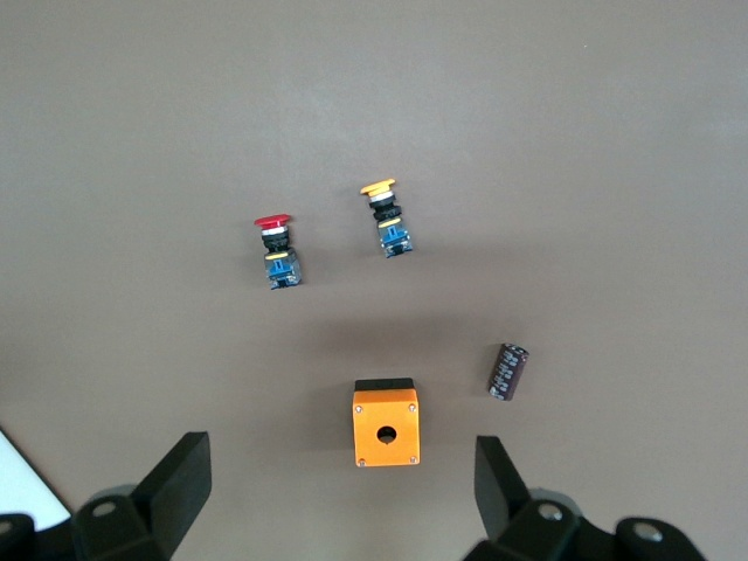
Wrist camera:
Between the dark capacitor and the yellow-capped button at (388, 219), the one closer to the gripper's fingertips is the yellow-capped button.
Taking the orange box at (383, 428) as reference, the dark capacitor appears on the right side in the photo.
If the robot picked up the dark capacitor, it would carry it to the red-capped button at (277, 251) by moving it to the left in the frame.
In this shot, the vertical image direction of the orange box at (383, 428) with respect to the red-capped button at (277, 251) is down.
